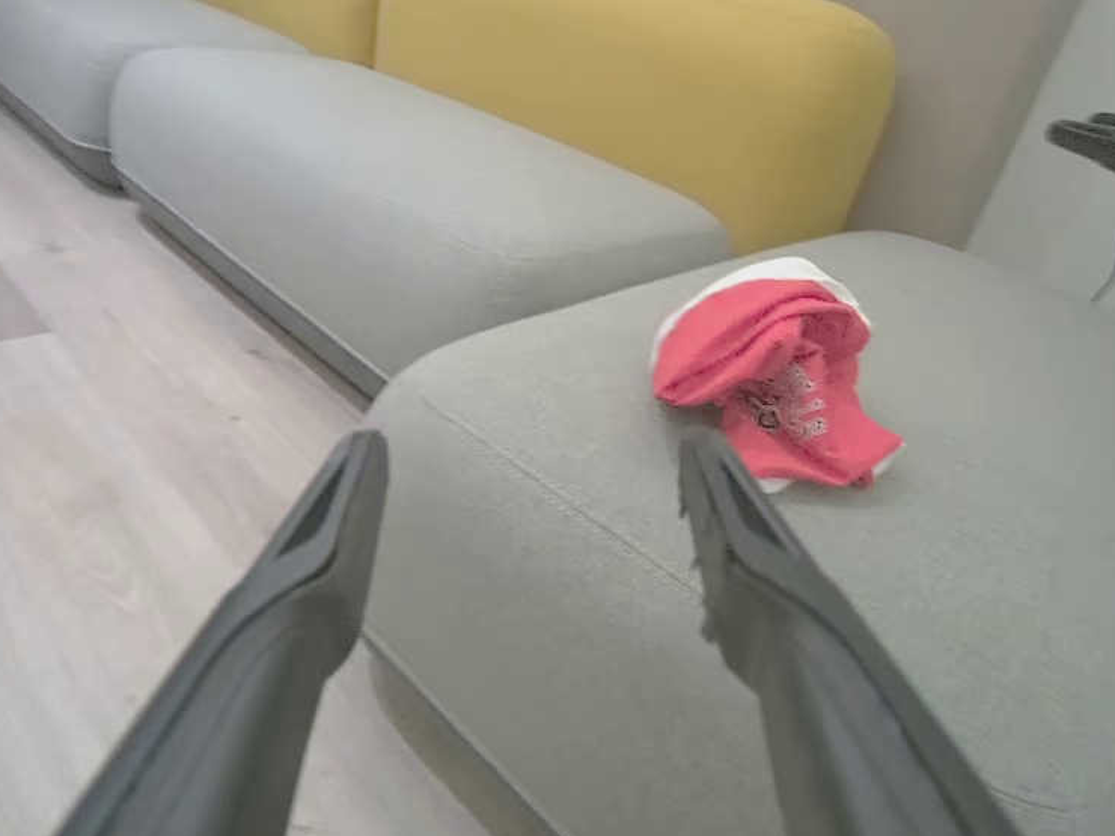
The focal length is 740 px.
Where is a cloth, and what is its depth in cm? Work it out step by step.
Location: (755, 350)
Edges: (696, 295), (889, 461)
Size in the image = sqrt((889 - 696)**2 + (461 - 295)**2) = 255 px
True size ~ 16.8 cm
Depth = focal length * true size / size in the image = 740 * 16.8 / 255 = 48.8 cm
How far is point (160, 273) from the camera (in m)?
1.356
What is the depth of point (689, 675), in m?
0.414
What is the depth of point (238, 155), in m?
1.162
